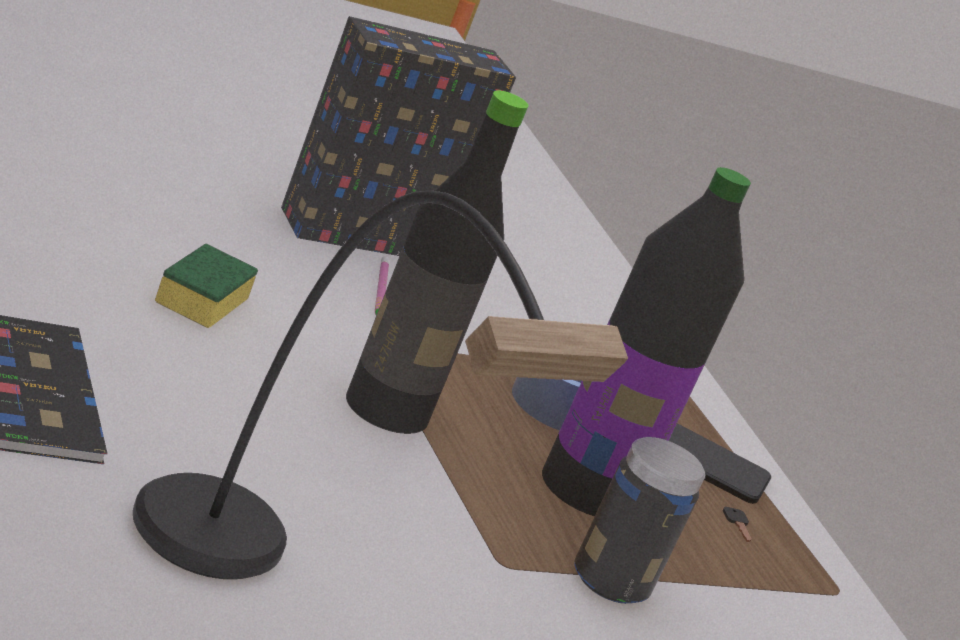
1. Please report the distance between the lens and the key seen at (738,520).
About 1.69 m.
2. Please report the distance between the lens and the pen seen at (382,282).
About 1.84 m.
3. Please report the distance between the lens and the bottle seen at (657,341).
About 1.53 m.
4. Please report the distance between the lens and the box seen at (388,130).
About 1.85 m.
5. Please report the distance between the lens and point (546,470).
About 1.63 m.
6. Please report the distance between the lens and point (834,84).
About 7.00 m.
